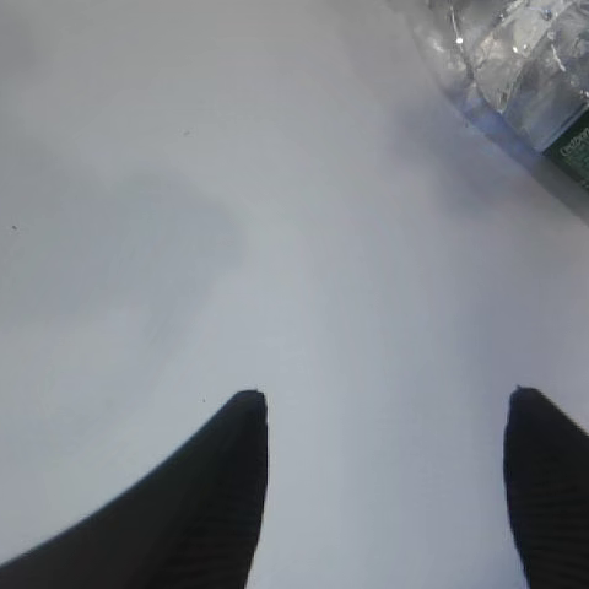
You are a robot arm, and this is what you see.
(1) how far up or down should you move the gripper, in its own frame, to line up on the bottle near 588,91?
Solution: up 5.5 centimetres
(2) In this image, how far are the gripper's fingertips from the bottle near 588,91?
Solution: 17.0 centimetres
